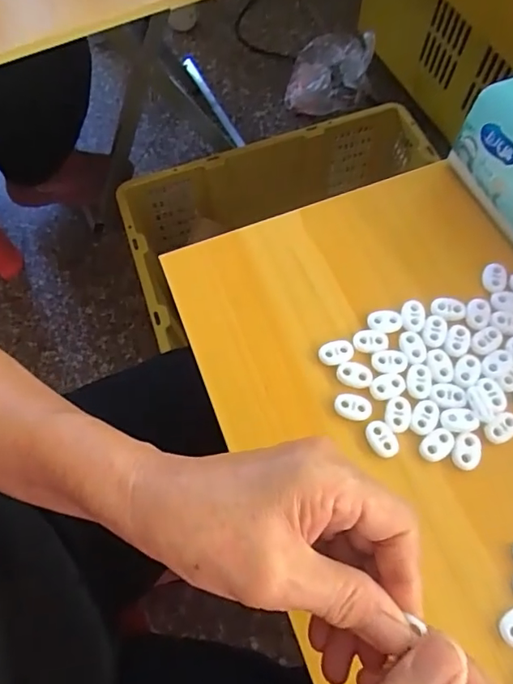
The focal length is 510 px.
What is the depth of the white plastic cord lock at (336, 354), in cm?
33.7
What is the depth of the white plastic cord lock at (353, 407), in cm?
32.1
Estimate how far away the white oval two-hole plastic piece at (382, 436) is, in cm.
31.3
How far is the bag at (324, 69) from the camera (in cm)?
111.4
